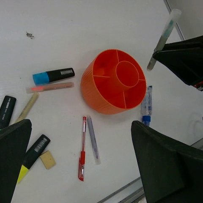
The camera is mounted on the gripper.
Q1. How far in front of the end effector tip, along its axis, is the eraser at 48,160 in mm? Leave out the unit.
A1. 47

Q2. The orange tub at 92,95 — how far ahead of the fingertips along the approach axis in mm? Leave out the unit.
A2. 167

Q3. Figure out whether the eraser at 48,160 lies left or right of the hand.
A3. left

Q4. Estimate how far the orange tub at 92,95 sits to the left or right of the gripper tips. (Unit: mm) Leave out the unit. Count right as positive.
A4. 18

